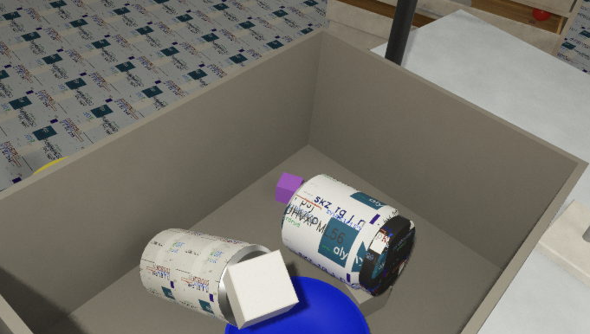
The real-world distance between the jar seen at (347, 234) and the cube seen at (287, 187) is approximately 160 mm.
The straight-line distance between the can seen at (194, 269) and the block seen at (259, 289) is 83 mm.
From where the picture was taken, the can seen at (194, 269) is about 423 mm away.
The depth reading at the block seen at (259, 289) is 362 mm.
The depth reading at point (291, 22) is 2138 mm.
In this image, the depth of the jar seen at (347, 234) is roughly 441 mm.
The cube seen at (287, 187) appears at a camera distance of 588 mm.
